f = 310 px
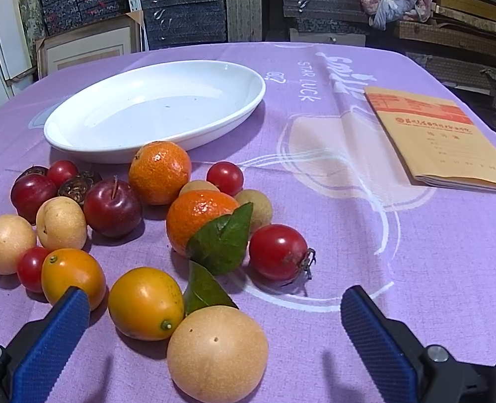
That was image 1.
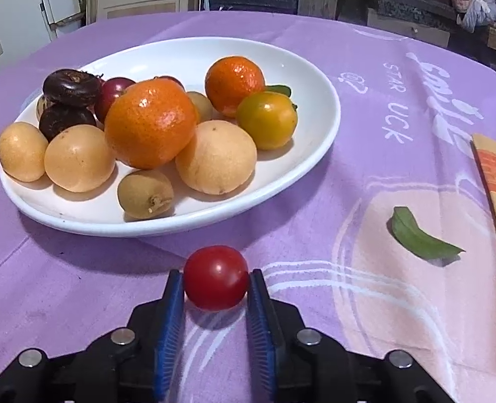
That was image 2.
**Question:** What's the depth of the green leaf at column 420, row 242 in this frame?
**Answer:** Looks like 15.4 centimetres.

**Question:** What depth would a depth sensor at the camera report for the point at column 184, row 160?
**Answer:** About 16.0 centimetres from the camera.

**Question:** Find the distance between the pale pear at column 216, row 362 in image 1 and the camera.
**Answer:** 10.9 centimetres.

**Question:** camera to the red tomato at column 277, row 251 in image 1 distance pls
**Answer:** 15.7 centimetres.

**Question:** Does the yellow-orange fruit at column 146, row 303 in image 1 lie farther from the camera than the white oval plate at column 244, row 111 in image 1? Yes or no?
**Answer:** No.

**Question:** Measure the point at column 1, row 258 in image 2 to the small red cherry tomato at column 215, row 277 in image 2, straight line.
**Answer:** approx 15.1 centimetres

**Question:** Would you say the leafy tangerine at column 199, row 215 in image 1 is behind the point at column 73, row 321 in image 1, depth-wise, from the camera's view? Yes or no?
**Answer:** Yes.

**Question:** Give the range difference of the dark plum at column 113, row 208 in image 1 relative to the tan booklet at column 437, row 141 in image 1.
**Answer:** About -10.0 centimetres.

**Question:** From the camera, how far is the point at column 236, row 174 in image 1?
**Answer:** Looks like 22.0 centimetres.

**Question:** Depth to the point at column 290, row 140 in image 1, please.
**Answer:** The point at column 290, row 140 in image 1 sits about 29.0 centimetres away.

